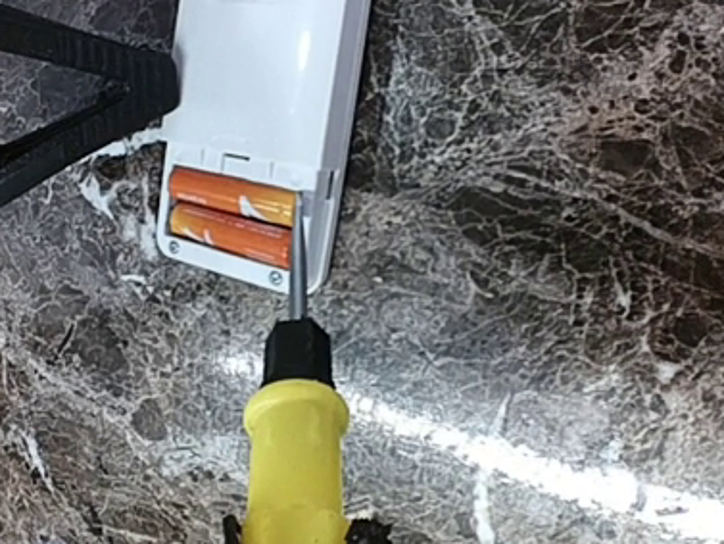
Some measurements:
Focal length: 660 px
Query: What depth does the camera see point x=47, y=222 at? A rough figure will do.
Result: About 9 in from the camera.
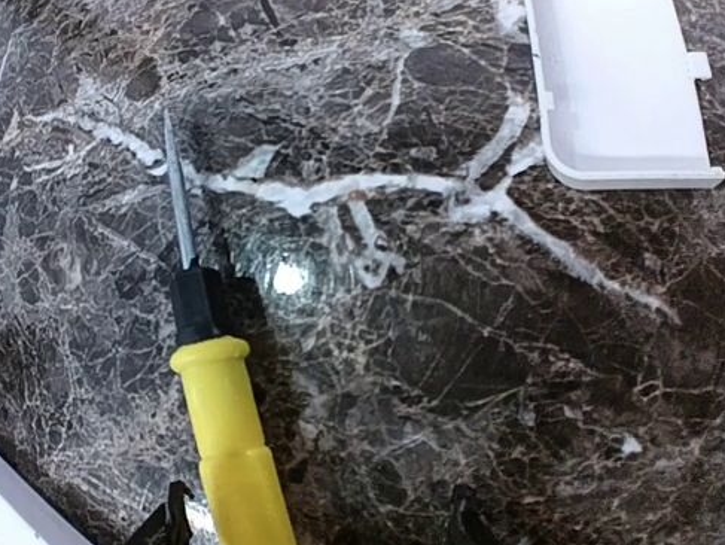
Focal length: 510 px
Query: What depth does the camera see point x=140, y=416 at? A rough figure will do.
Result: About 5 in from the camera.
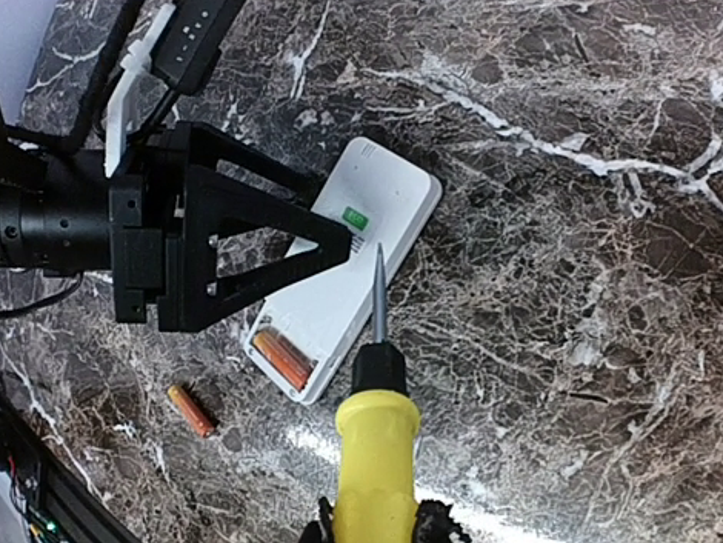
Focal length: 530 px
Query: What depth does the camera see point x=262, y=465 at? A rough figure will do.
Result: About 12 in from the camera.
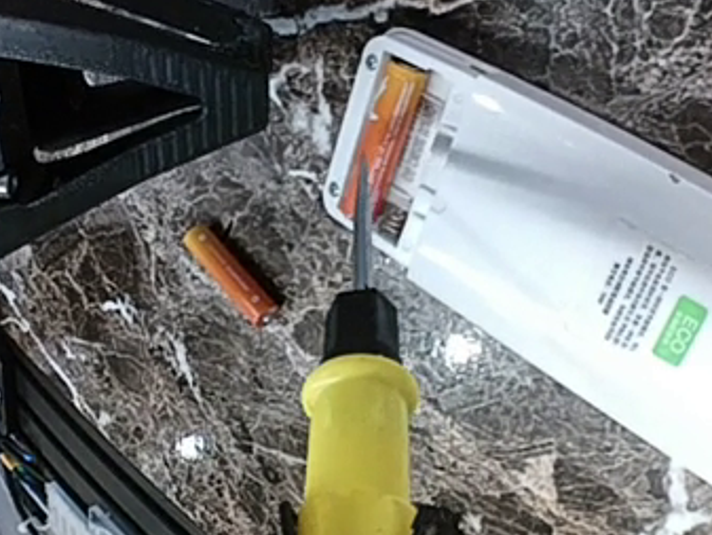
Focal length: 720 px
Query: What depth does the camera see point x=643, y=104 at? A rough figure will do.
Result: About 6 in from the camera.
